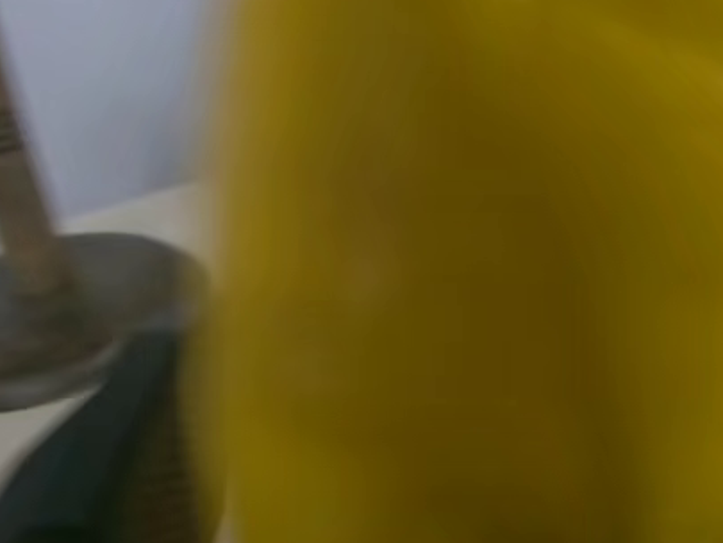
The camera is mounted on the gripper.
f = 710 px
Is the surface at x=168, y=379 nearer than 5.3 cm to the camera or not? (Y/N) N
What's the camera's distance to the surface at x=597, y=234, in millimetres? ~62 mm
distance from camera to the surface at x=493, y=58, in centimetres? ~5.9 cm
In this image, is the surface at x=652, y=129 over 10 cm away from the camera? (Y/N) N
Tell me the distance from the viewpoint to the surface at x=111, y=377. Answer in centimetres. ~7.6 cm
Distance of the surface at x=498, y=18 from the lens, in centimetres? ~5.9 cm
